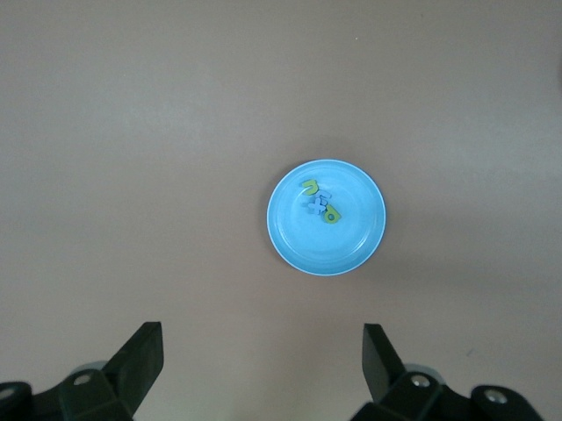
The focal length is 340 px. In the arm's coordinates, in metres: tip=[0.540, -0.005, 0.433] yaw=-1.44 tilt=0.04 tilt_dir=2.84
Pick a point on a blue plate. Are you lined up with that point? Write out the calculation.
Blue plate: pixel (327, 212)
Going straight down, the gripper lands at: (281, 220)
Error right in the picture ≈ 0.078 m
Error up in the picture ≈ 0.012 m
Picture right, in the arm's axes = (cos(yaw), sin(yaw)) = (cos(-1.44), sin(-1.44)) = (0.130, -0.991)
Picture up, in the arm's axes = (-sin(yaw), cos(yaw)) = (0.991, 0.130)
Move = error right × picture right + error up × picture up = 0.078 × (0.130, -0.991) + 0.012 × (0.991, 0.130) = (0.022, -0.076) m
Goal = tip + move = (0.540, -0.005) + (0.022, -0.076) = (0.562, -0.081) m
Distance to move = √(0.022² + (-0.076)²) = 0.079 m
Lined up (within 0.02 m)? 0.079 ≥ 0.02, so no
